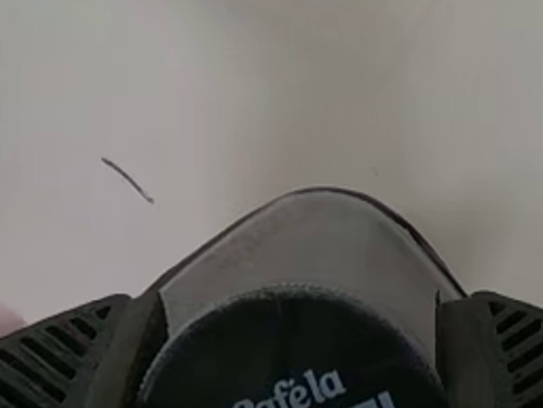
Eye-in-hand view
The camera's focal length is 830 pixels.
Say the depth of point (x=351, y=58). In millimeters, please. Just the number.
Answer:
267
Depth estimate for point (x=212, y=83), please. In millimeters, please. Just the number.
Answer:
270
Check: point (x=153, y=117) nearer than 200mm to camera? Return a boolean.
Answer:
False
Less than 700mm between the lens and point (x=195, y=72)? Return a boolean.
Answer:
True
